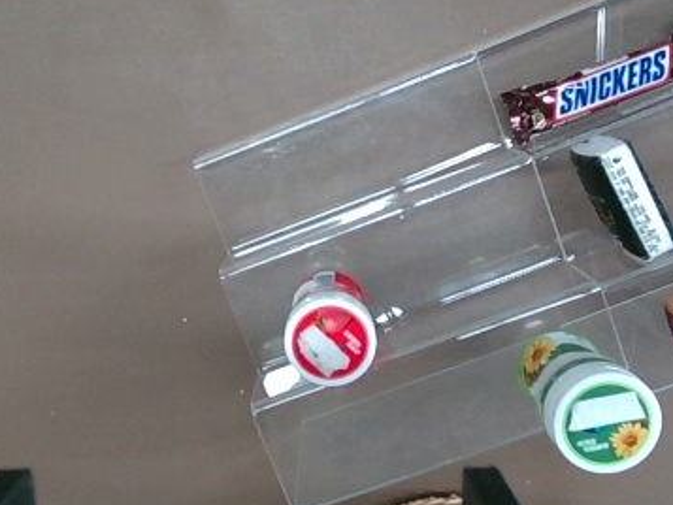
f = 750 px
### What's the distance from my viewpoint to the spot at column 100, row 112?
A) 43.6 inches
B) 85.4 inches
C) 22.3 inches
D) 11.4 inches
C

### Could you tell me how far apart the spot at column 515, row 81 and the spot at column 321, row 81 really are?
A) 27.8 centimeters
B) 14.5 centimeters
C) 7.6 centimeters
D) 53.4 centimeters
B

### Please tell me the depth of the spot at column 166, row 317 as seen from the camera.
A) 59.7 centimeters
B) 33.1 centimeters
A

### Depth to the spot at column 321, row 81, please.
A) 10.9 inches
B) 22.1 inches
B

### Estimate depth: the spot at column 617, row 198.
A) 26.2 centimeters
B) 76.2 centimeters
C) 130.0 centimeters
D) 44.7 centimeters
D

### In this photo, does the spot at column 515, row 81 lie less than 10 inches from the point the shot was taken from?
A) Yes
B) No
B

